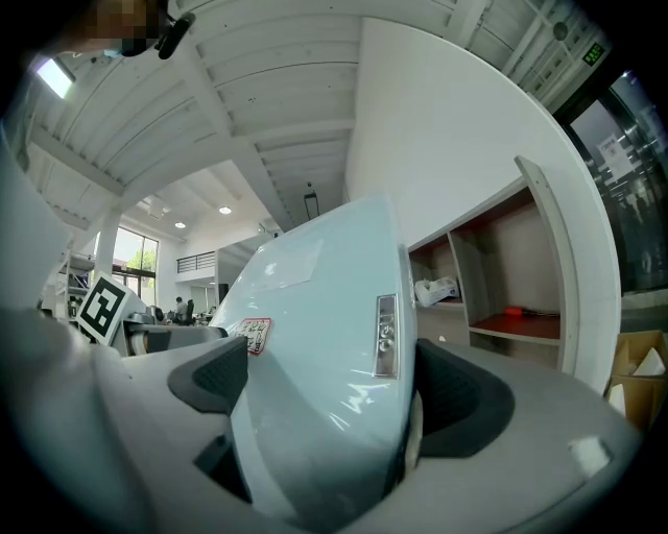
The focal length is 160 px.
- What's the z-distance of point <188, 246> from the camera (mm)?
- 6208 mm
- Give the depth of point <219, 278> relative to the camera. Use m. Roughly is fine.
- 2.91 m
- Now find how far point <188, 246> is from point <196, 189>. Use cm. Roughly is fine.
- 313 cm
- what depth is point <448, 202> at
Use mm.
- 516 mm
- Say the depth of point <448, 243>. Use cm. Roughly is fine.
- 55 cm
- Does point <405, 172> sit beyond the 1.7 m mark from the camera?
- No
